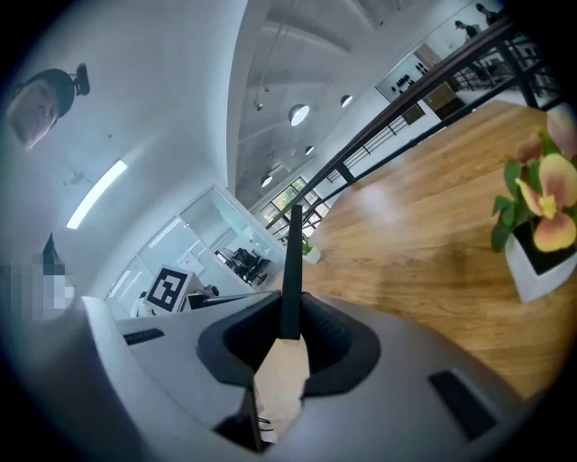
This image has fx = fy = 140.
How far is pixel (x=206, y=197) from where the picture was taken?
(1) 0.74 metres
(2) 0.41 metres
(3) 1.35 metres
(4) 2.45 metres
4
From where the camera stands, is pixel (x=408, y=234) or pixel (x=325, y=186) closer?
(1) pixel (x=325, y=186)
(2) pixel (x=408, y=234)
2
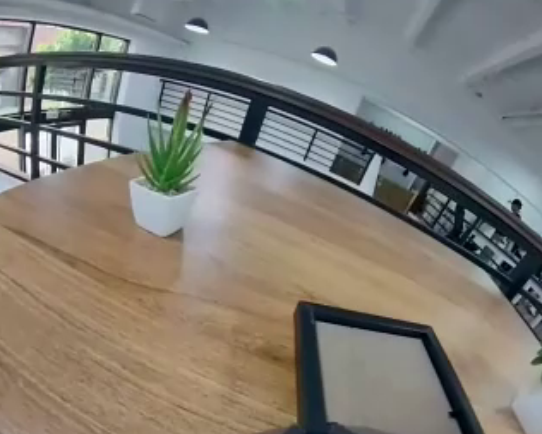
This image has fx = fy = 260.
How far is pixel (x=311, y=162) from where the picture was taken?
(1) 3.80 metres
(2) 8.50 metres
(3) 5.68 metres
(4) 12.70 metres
3
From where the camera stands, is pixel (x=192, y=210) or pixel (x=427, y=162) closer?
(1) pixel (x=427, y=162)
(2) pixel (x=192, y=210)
2
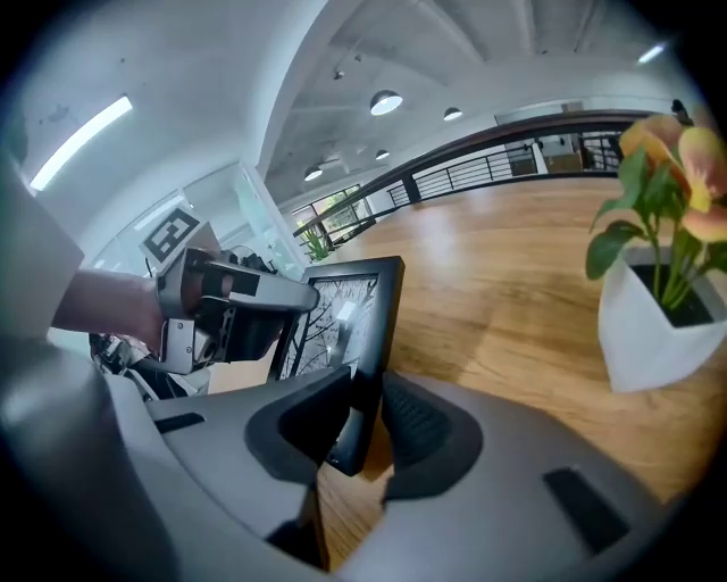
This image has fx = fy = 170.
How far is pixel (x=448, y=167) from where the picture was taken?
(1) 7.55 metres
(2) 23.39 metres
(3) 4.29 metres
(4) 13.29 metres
3
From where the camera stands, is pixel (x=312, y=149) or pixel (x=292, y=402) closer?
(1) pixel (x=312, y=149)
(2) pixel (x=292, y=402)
2
